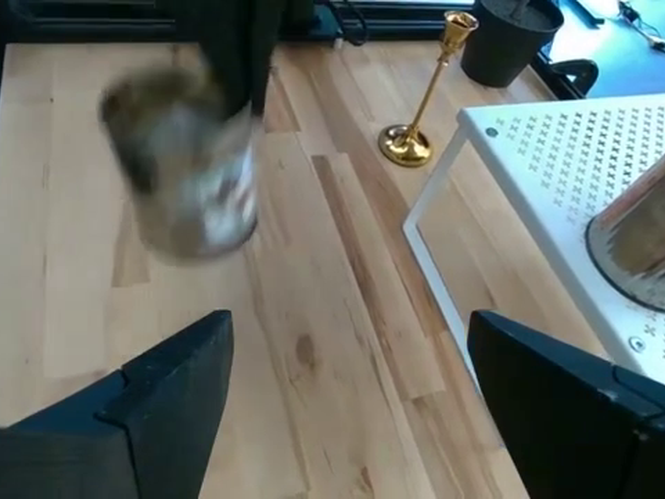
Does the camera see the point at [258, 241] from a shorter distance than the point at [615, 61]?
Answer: yes
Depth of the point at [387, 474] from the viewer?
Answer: 338 millimetres
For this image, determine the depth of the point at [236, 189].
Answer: 250 millimetres
